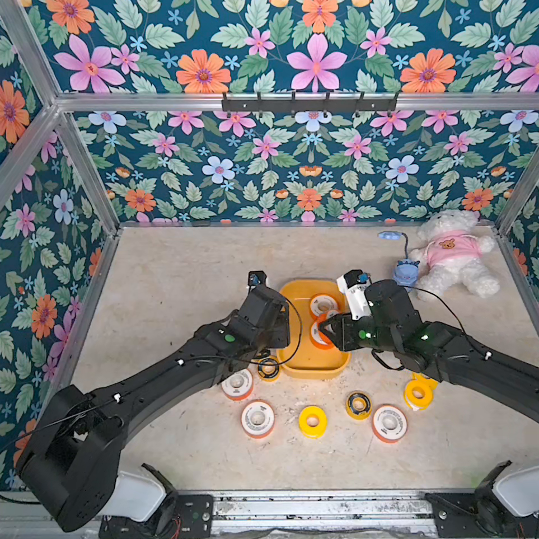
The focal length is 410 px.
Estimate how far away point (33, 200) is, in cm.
91.7
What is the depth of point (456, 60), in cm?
89.1
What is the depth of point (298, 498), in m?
0.78
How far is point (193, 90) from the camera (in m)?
0.94
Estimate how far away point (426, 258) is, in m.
1.09
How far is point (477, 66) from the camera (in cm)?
90.3
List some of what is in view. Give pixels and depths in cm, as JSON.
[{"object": "black hook rail", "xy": [258, 104], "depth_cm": 93.7}, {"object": "white plush bear pink shirt", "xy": [451, 251], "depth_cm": 105.2}]
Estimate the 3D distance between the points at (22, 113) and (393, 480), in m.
1.07
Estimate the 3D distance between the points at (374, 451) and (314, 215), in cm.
67.2
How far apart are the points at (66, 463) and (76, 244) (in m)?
0.77
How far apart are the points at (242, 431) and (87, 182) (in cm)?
77.1
